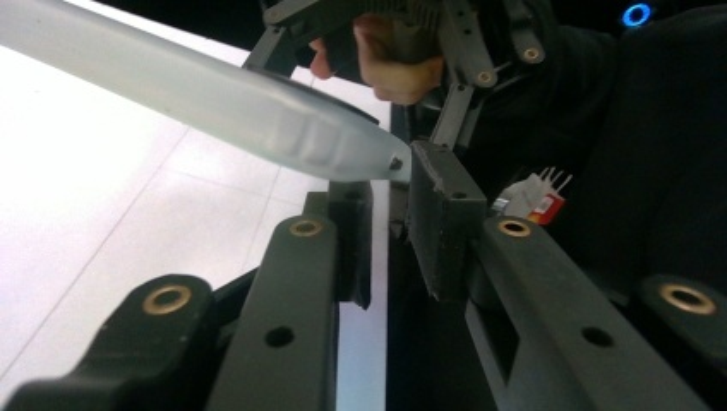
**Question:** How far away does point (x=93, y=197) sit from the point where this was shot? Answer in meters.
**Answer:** 0.270 m from the camera.

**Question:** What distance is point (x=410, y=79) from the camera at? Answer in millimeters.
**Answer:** Point (x=410, y=79) sits about 221 mm away.

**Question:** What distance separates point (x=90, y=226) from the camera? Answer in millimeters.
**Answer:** It's about 253 mm away.

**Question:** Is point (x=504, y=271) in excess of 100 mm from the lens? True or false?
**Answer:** False.

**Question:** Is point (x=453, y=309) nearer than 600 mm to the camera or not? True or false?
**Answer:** True.

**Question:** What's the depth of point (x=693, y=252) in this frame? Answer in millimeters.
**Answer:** Maybe 241 mm.

